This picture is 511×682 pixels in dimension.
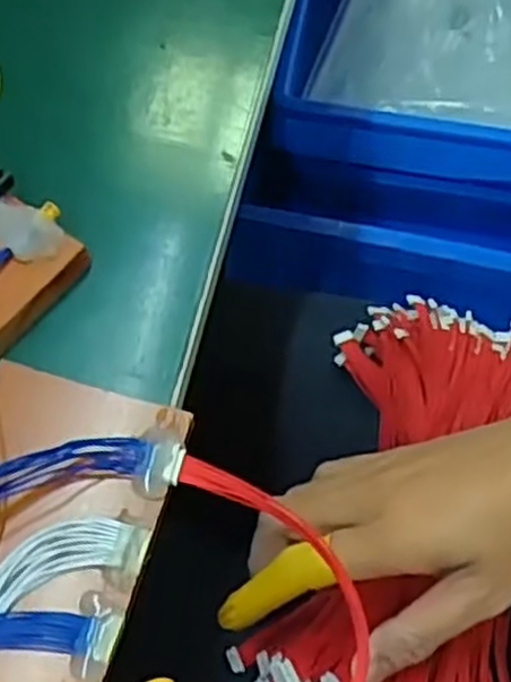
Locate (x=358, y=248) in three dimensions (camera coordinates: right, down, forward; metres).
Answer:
(0.084, -0.075, 0.719)

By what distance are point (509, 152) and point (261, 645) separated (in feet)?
1.558

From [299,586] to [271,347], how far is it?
15.6 centimetres

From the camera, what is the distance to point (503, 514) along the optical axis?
1.119 ft

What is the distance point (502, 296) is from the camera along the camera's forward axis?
731 mm

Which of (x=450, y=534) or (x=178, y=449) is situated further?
(x=450, y=534)

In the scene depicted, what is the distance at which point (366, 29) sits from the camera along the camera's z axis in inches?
29.58

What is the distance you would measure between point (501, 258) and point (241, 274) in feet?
0.715

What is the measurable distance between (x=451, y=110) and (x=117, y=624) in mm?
558

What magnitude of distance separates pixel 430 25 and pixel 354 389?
0.426 meters

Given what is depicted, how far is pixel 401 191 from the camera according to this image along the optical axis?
30.45 inches

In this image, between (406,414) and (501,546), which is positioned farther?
(406,414)

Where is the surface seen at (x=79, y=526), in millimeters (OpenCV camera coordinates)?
(-57, 61, 269)

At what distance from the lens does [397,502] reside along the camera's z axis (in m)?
0.353

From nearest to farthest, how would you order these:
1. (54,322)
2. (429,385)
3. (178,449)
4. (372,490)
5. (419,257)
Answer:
(178,449) < (54,322) < (372,490) < (429,385) < (419,257)

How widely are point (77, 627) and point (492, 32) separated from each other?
68.2cm

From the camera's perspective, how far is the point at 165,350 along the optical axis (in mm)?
318

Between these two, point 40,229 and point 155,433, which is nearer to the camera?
point 155,433

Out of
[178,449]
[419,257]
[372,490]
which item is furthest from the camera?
[419,257]

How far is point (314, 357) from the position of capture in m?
0.473

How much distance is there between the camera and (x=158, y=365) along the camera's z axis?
31.6 cm

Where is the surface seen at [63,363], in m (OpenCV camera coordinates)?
(-0.071, 0.008, 0.311)

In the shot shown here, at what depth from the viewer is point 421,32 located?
762 mm
